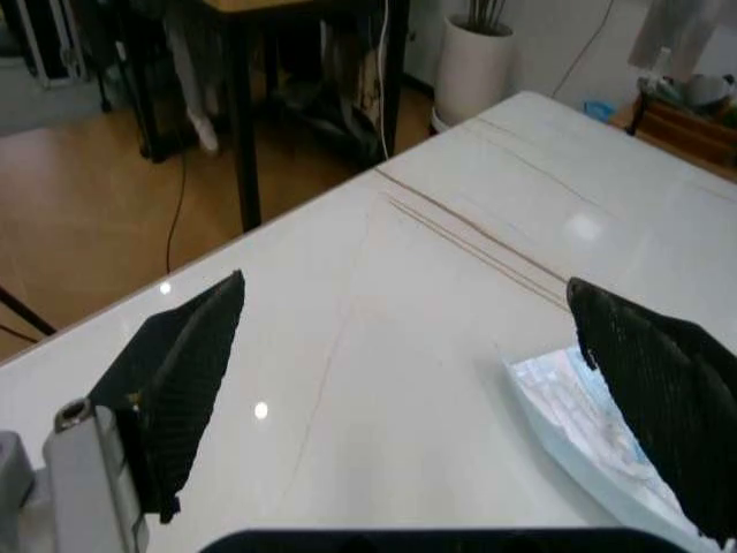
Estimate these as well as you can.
So how far is the spot at pixel (278,199) from the spot at pixel (244,387)?
1. 63.7 in 2. 215.6 in 3. 117.2 in
1. 63.7 in
How far from the camera would you say the spot at pixel (699,305) is?
1. 13.5 in 2. 59.1 in 3. 28.3 in 4. 6.5 in
1. 13.5 in
Which sits closer to the camera, the spot at pixel (499,462) or the spot at pixel (316,93), in this frame?
1. the spot at pixel (499,462) 2. the spot at pixel (316,93)
1. the spot at pixel (499,462)
Give me the direct distance from the spot at pixel (337,256) to the spot at pixel (612,361).
1. 10.4 in 2. 5.5 in 3. 19.9 in
1. 10.4 in
From where this photo was taken, how far away is the spot at pixel (612,361)?
1. 3.9 in 2. 2.3 in 3. 10.4 in 4. 6.3 in
1. 3.9 in
For the log: distance between the spot at pixel (316,93) and the spot at pixel (699,305)?
1. 105.5 in 2. 72.0 in
2. 72.0 in
How far is the spot at pixel (244,387) from me, looking through this camera?
1. 37.4 in 2. 19.4 in 3. 10.1 in 4. 5.2 in
3. 10.1 in
The spot at pixel (278,199) vs the spot at pixel (337,256): is the first one nearer the camera?
1. Yes 2. No
2. No
